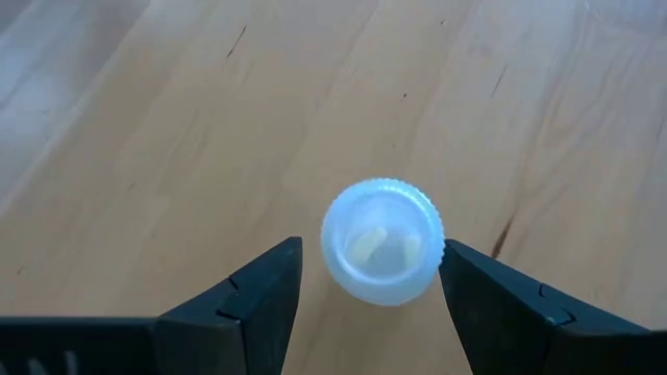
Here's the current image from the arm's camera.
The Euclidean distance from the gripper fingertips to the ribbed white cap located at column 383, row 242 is 1.2 cm.
